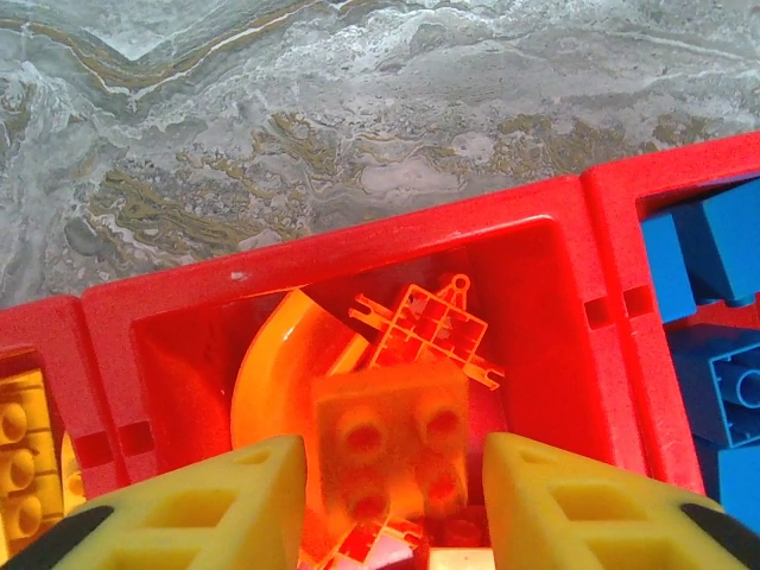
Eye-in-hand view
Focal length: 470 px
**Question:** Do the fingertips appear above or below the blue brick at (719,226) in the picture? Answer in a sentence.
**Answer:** In the picture, the fingertips are below the blue brick at (719,226).

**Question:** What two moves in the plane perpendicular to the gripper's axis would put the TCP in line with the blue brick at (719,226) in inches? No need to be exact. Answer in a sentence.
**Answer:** For the TCP to aim directly at the blue brick at (719,226), the required in-plane correction is 5 in right and 1 in up.

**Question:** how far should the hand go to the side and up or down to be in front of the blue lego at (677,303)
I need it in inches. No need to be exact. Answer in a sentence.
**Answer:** The lateral and vertical move bringing the gripper in line with the blue lego at (677,303) is 3 in right and 0 in up.

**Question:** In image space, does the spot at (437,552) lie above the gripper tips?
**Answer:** No.

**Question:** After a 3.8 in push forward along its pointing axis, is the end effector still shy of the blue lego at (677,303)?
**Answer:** No

